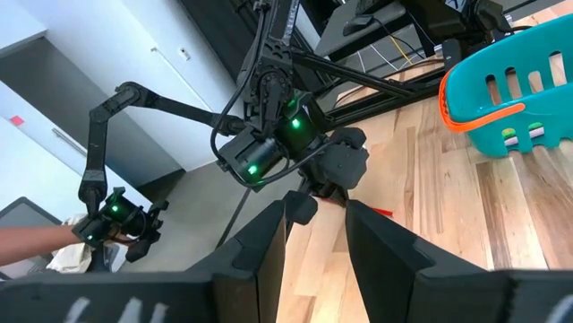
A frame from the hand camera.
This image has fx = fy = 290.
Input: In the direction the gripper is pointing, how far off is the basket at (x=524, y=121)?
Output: 24.4 cm
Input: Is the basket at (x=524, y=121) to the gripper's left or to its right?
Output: right
